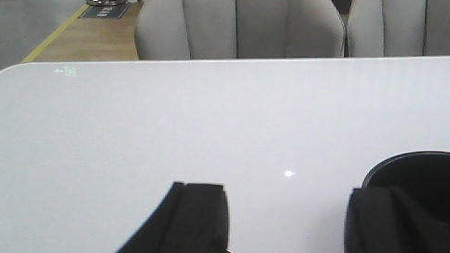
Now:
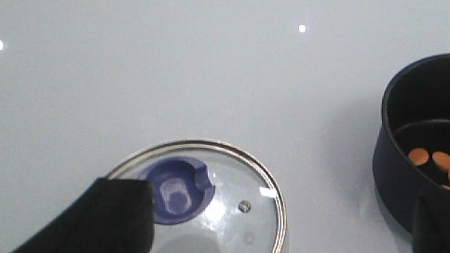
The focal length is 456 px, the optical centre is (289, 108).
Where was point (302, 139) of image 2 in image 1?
[287, 239]
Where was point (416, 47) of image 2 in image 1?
hidden
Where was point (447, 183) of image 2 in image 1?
out of view
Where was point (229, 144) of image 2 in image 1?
hidden
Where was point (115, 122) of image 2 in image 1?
[104, 226]
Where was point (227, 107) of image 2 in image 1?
hidden
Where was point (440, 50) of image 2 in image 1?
hidden
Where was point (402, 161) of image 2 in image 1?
hidden
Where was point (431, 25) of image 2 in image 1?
[404, 139]
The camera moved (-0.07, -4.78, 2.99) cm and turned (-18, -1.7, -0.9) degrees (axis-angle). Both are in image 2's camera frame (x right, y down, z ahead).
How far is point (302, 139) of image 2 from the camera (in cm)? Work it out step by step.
In image 1: (287, 239)
Lens distortion: small
Without the rotation = (287, 239) rotated by (18, 1.7, 0.9) degrees = (300, 92)
Disparity in y = 92 − 139 = -47 px
Pixels from centre = 92 − 108 = -16 px
Depth = (focal length × move down − pixels from centre × move ahead) / disparity = (456 × (-4.78) − (-16) × 2.99) / (-47) = (-2179.68 − (-47.84)) / (-47) = -2131.84 / (-47) = 45.4 cm
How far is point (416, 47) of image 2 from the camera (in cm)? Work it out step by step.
In image 1: hidden, so can't triangulate
Estimated depth ≈ 56.0 cm
